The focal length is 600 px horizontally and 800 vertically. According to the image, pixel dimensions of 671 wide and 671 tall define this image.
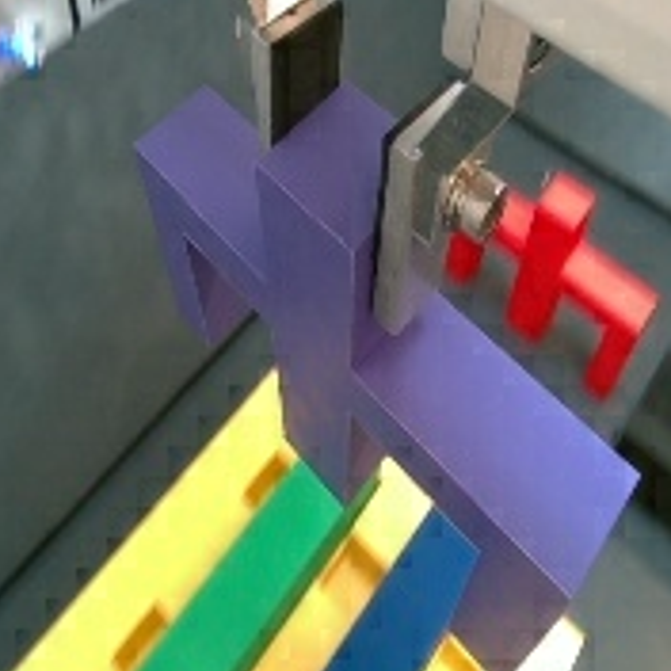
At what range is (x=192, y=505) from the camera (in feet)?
1.211

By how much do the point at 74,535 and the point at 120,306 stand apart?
5.03 inches

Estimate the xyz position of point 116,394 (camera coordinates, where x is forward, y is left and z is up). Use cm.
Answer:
(43.4, 16.2, -3.3)

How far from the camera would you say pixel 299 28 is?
13.3cm

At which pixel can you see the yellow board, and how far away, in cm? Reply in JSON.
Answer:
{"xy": [108, 650], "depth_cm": 32.6}

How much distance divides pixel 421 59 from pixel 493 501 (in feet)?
1.767

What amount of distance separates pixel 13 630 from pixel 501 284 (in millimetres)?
431

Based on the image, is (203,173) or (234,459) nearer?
(203,173)

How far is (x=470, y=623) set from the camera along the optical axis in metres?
0.182

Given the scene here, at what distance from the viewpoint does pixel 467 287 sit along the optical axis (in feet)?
1.738

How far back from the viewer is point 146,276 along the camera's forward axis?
1.469 ft

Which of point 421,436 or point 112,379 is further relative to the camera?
point 112,379

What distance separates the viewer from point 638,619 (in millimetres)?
395

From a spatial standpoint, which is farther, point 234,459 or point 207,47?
point 207,47

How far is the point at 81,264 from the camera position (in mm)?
421

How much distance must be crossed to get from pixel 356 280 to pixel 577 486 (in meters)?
0.064

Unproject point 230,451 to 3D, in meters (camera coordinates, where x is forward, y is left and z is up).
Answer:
(0.388, 0.069, -0.057)

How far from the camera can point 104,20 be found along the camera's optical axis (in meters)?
0.431
